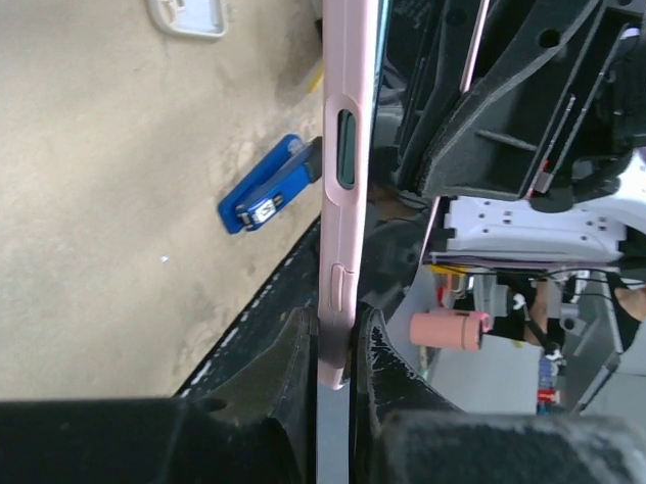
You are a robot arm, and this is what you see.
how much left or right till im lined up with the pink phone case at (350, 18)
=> 0.2 inches right.
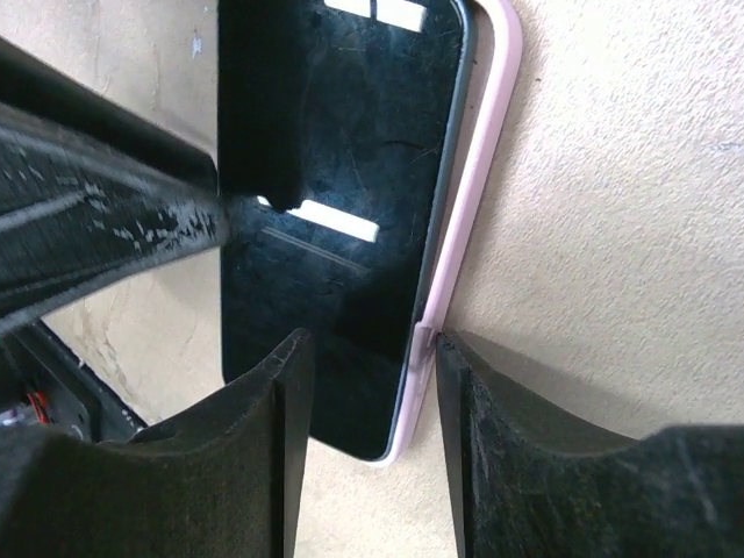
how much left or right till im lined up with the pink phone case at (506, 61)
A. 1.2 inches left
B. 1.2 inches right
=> B
